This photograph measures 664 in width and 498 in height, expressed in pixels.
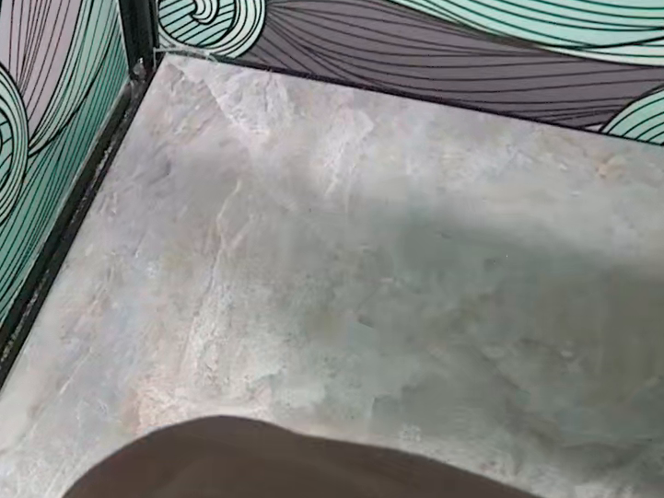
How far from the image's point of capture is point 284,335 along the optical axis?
0.497 meters

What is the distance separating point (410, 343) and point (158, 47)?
0.401 m

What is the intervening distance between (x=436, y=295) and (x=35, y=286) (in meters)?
0.350

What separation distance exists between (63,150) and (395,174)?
0.308m

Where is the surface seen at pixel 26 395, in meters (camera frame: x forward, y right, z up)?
(0.431, -0.232, -0.107)

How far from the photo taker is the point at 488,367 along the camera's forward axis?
20.14 inches

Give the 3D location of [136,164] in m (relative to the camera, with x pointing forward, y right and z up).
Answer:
(0.561, -0.183, 0.075)

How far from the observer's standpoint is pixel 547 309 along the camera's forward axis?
546 millimetres

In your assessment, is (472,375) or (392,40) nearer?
(472,375)

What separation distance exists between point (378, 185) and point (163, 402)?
0.264 metres

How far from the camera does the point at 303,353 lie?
1.615 feet

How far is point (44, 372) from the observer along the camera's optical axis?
1.455 feet

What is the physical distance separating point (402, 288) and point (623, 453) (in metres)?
0.171

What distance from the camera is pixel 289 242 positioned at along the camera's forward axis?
1.781 ft

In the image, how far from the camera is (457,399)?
494mm

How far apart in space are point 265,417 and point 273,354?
4.8 cm

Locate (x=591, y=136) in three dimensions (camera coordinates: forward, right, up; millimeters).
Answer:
(647, 212, 91)

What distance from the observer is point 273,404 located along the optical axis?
466 millimetres

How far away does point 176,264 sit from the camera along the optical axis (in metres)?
0.513
